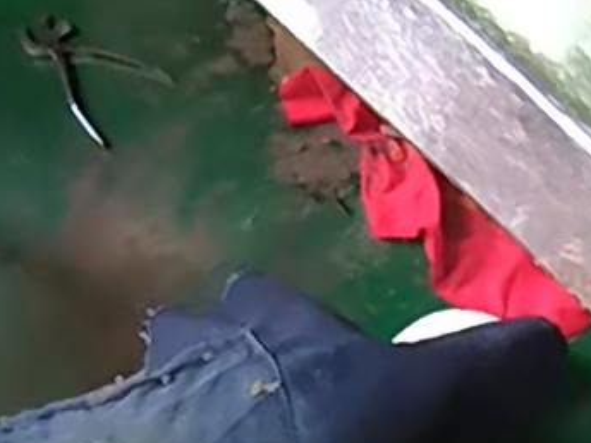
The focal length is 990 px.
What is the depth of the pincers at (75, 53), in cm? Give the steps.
Endpoints: (20, 35), (172, 81)
Actual size ≈ 18.7 cm
Size in pixels = √((172 − 20)² + (81 − 35)²) = 159 px
Distance from the camera = focal length × actual size ÷ size in pixels = 990 × 18.7 ÷ 159 = 116.4 cm
